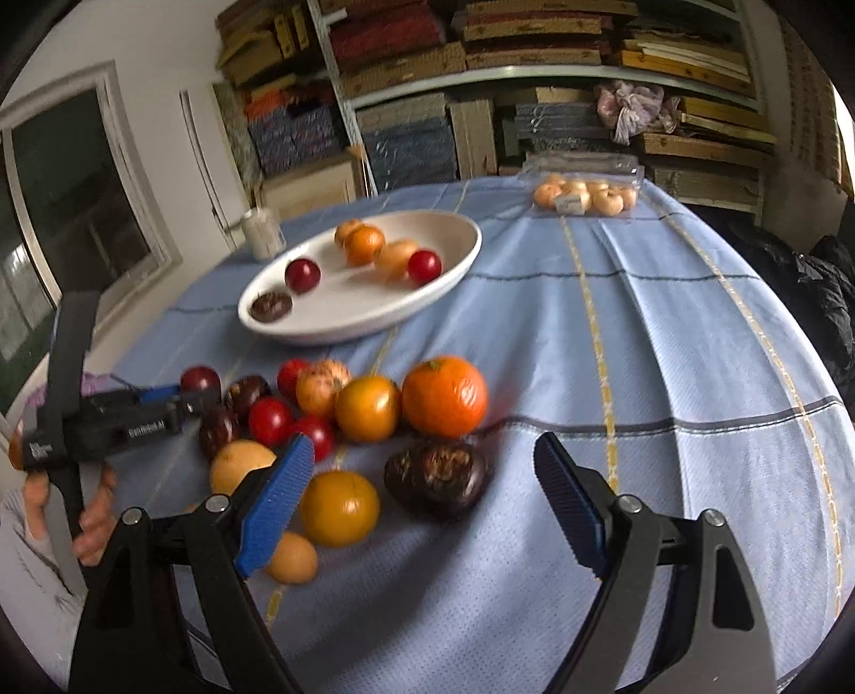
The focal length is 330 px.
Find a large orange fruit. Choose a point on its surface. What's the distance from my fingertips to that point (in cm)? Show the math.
Where the fingertips would meet: pixel (425, 442), depth ≈ 12.9 cm
Large orange fruit: pixel (443, 394), depth ≈ 16.0 cm
Forward = object depth - fingertip depth = 16.0 - 12.9 = 3.1 cm
Right of the fingertips ≈ 0.9 cm
Down from the fingertips ≈ -1.6 cm
Total distance = sqrt(forward^2 + right^2 + down^2) = sqrt(3.1^2 + 0.9^2 + (-1.6)^2) = 3.6 cm
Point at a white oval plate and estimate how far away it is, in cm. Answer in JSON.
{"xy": [351, 305], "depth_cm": 29.9}
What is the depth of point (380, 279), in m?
0.32
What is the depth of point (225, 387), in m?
0.26
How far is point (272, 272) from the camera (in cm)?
36.1
